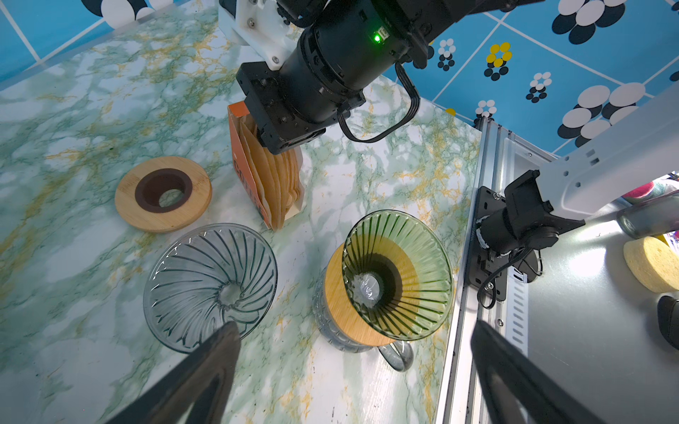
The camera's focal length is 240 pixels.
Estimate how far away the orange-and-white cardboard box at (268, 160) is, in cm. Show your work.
True span: about 15.9 cm
Edges: (237, 103), (296, 213)
Apparent span = sqrt((296 - 237)^2 + (213 - 103)^2) = 125 px
Depth = focal length * true span / apparent span = 240 * 15.9 / 125 = 30.5 cm
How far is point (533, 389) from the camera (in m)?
0.064
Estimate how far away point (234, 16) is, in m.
0.207
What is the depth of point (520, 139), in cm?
59.5
